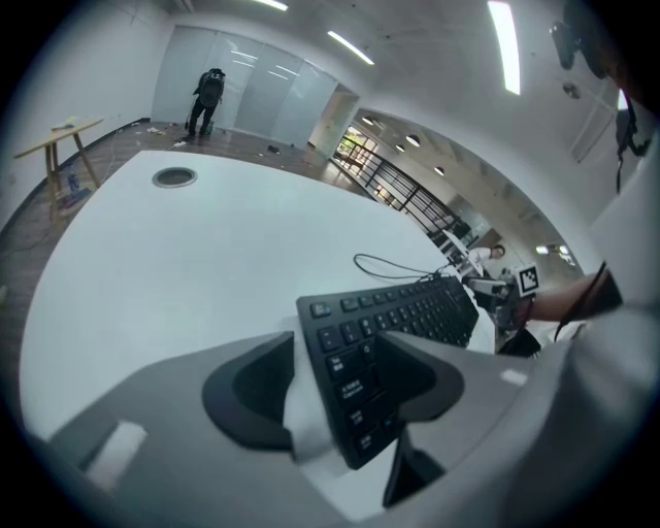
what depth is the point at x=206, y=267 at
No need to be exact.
4 inches

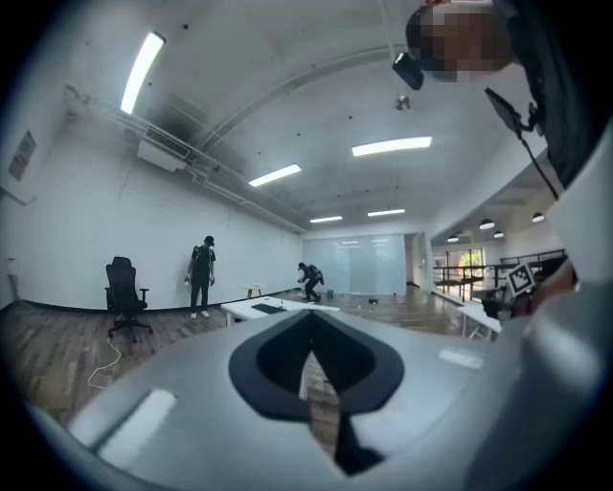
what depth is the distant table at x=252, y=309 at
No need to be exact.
44 inches

